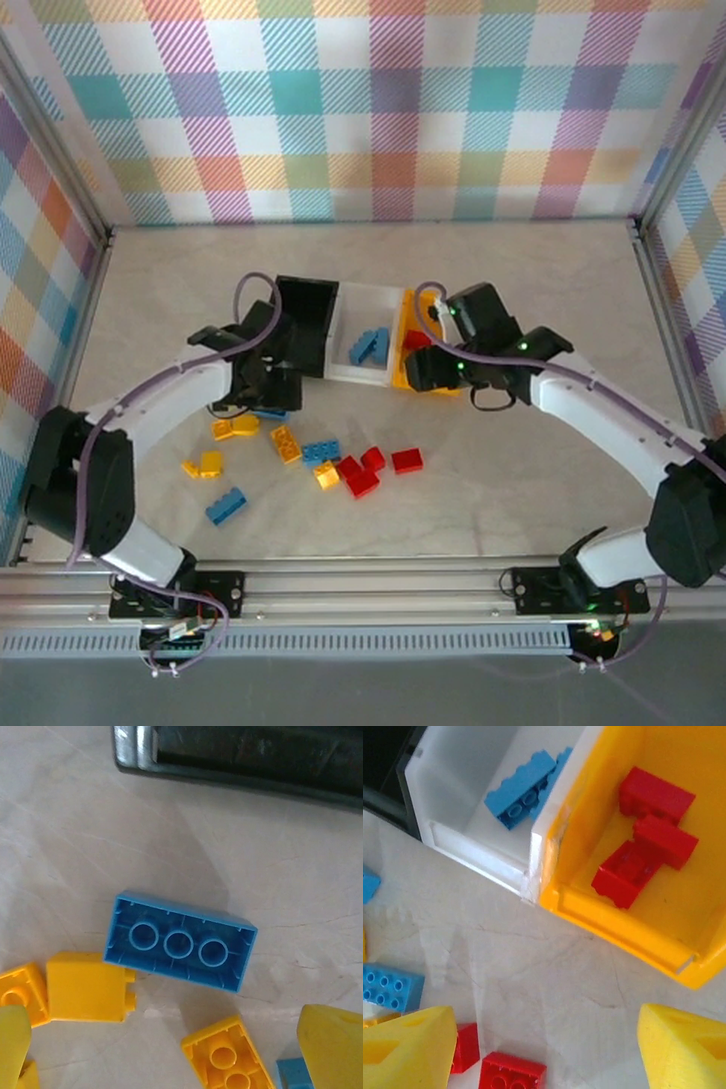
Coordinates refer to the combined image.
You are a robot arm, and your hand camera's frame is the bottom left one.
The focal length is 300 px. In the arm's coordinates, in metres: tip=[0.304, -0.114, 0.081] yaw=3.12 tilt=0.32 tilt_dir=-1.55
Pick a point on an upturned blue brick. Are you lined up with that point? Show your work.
Upturned blue brick: at (180, 951)
Going straight down, the gripper lands at: (164, 973)
Gap right in the picture ~ 0.008 m
Gap up in the picture ~ 0.009 m
Picture right, in the arm's axes = (cos(yaw), sin(yaw)) = (cos(3.12), sin(3.12)) = (-1.000, 0.022)
Picture up, in the arm's axes = (-sin(yaw), cos(yaw)) = (-0.022, -1.000)
Move = gap right * picture right + gap up * picture up = 0.008 * (-1.000, 0.022) + 0.009 * (-0.022, -1.000) = (-0.008, -0.009) m
New position = tip + move = (0.304, -0.114) + (-0.008, -0.009) = (0.296, -0.123) m
Distance to move = sqrt((-0.008)**2 + (-0.009)**2) = 0.012 m
Lined up (within 0.02 m)? 0.012 < 0.02, so yes
